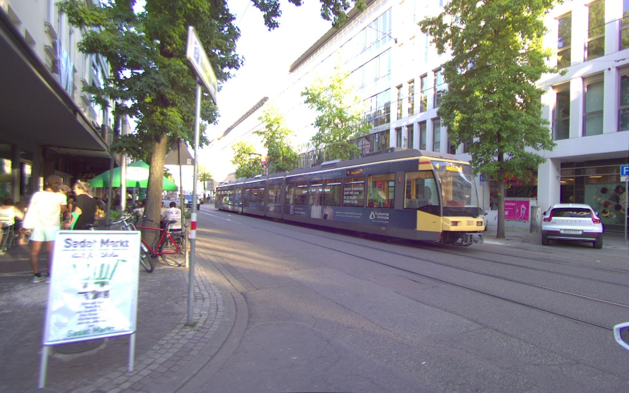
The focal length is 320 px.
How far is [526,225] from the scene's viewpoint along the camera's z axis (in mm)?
17082

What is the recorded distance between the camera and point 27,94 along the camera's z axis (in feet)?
23.5

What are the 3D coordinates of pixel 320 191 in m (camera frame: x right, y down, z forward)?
(0.18, -0.38, 16.36)

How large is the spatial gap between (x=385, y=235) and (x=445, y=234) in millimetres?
3117

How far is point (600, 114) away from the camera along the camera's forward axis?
48.6 ft

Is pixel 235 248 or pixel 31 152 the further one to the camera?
pixel 31 152

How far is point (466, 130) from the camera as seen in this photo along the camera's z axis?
15.1 meters

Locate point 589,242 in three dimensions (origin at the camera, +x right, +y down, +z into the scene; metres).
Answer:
(10.50, 1.60, 12.43)

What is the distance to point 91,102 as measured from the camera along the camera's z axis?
6840mm

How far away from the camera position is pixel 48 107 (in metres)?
8.16

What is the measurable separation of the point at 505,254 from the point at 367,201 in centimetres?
505

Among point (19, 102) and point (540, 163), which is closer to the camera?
point (19, 102)

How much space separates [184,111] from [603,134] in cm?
1773

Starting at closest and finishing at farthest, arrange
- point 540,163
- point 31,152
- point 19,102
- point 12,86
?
point 12,86 → point 19,102 → point 31,152 → point 540,163

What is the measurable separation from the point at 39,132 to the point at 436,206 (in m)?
14.2

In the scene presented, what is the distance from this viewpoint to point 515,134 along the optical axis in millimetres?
16245

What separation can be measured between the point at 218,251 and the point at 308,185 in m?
8.87

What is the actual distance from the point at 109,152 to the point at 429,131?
2141 cm

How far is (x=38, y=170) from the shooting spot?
13.9 m

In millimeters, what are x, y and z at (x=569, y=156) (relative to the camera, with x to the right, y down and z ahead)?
(14084, -2251, 17972)

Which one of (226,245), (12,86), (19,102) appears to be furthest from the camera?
(226,245)

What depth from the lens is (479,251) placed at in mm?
9913

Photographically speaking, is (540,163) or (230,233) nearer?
(230,233)
